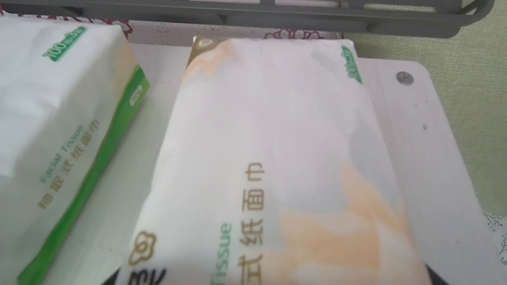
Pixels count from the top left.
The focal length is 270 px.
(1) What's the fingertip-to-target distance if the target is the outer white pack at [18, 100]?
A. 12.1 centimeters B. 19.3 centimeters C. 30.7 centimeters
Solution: A. 12.1 centimeters
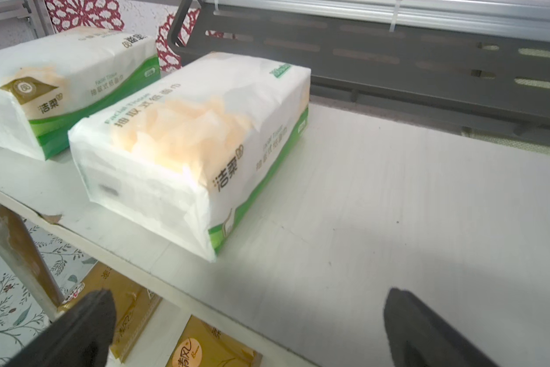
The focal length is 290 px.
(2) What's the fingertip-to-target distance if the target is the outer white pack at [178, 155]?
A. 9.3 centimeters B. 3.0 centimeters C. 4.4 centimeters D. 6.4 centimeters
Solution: D. 6.4 centimeters
